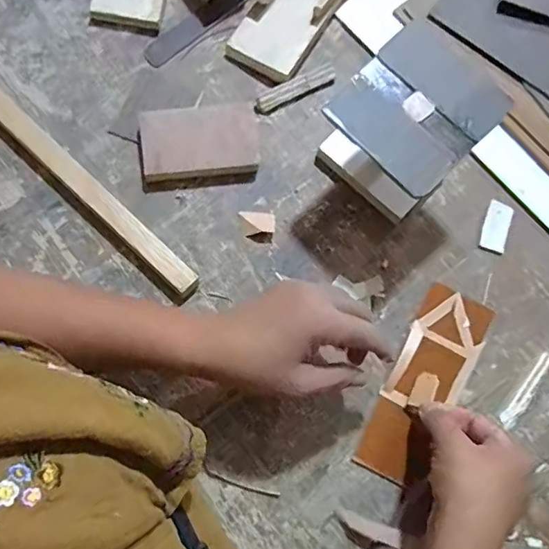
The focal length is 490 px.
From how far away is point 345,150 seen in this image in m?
0.469

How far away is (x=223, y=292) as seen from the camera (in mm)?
437

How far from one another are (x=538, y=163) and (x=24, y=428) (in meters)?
0.491

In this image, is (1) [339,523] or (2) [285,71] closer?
(1) [339,523]

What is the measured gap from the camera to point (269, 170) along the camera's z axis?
46.9 centimetres

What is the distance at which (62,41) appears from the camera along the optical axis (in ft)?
1.569

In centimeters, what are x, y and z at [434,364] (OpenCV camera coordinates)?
(13.6, 8.0, 43.6)

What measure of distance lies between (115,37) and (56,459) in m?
0.424

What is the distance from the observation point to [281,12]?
0.491 m

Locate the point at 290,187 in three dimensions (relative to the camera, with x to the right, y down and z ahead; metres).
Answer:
(0.013, -0.080, 0.470)

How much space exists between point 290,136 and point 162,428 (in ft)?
1.025

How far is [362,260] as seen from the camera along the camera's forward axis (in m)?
0.458

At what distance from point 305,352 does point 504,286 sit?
0.772ft

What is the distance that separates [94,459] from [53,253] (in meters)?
0.259

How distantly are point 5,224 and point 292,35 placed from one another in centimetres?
32.4

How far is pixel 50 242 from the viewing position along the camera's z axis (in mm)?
432

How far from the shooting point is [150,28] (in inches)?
19.24

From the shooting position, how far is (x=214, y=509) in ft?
1.116

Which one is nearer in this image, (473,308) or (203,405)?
(203,405)

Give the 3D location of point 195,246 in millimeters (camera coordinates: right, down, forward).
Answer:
(-74, -24, 445)

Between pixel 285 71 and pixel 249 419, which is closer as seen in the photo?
pixel 249 419
